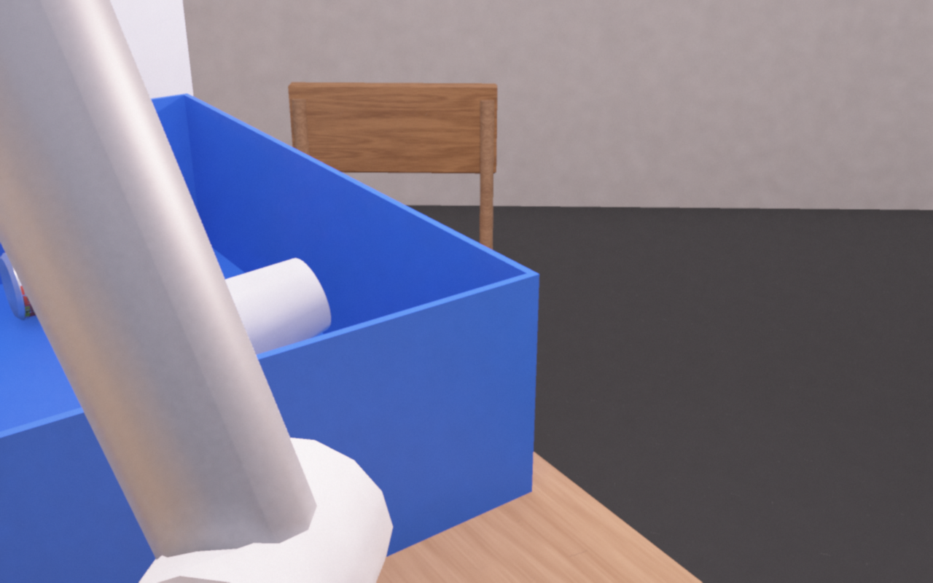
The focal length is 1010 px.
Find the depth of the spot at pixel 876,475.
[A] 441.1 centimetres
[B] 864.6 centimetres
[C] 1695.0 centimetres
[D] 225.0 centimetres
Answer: D
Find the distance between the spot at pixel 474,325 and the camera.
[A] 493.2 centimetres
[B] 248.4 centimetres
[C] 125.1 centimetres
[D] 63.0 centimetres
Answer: D
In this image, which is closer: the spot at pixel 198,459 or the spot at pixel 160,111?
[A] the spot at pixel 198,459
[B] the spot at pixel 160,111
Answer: A
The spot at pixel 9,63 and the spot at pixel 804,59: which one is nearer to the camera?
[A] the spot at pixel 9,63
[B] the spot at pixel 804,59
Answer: A
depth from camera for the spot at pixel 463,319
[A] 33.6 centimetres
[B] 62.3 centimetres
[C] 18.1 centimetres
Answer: B
